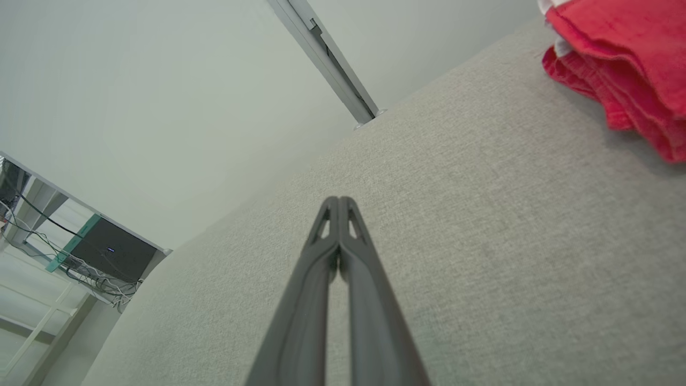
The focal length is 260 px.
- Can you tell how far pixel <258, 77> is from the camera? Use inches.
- Estimated at 24.6 inches.
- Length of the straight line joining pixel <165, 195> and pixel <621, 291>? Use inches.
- I get 41.7 inches.
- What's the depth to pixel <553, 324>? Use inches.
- It's roughly 4.5 inches from the lens.
